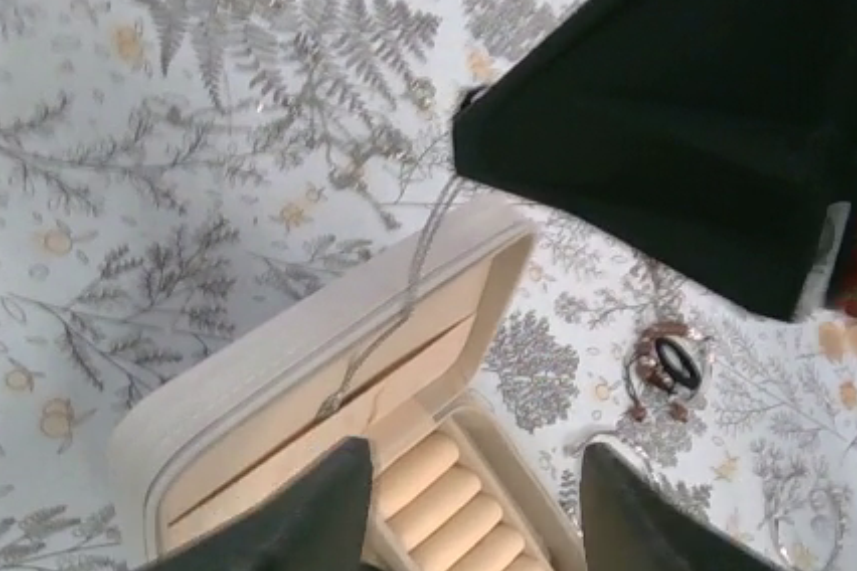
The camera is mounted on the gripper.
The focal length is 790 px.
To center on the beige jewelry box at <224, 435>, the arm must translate left.
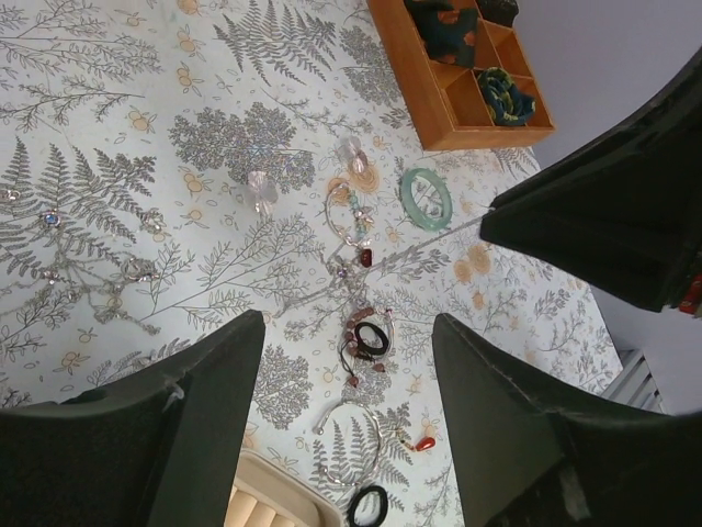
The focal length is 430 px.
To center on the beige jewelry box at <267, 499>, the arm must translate left.
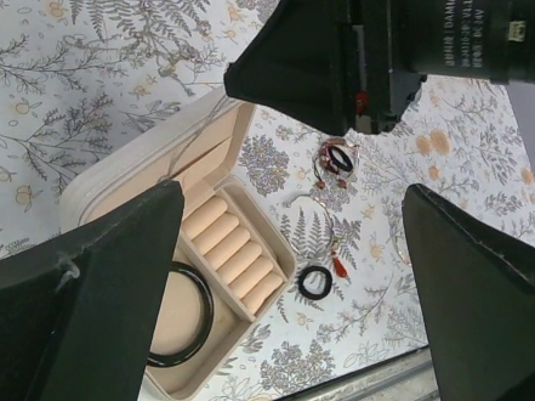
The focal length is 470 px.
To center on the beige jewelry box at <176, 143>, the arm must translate left.
